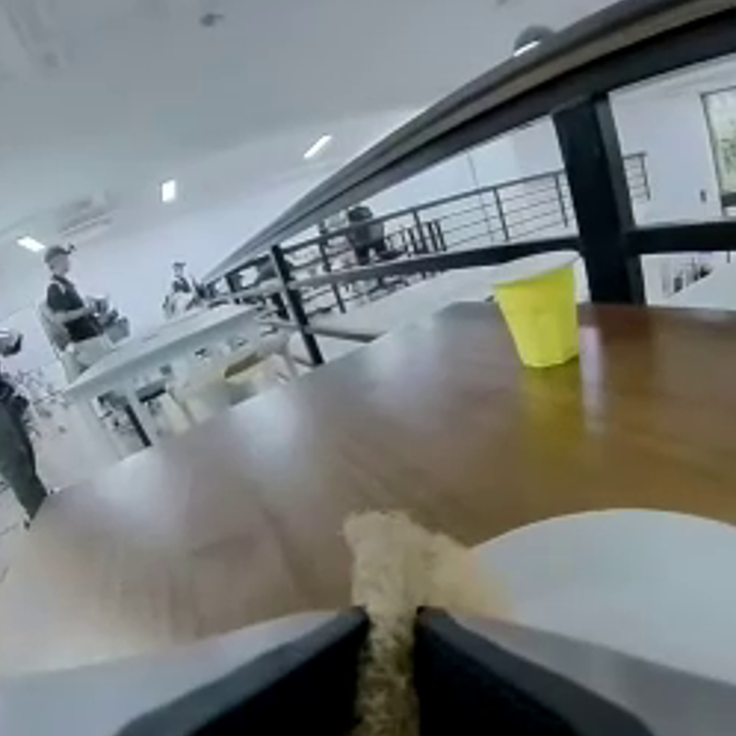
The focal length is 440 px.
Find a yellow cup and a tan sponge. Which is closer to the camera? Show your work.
Yellow cup: at (539, 311), depth ≈ 31.9 cm
Tan sponge: at (382, 566), depth ≈ 11.3 cm
Depths: 11.3 < 31.9
Closer: tan sponge
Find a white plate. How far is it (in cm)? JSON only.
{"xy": [713, 628], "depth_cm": 10.7}
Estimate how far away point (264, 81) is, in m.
3.442
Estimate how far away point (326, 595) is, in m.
0.188
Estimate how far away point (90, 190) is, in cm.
349.3
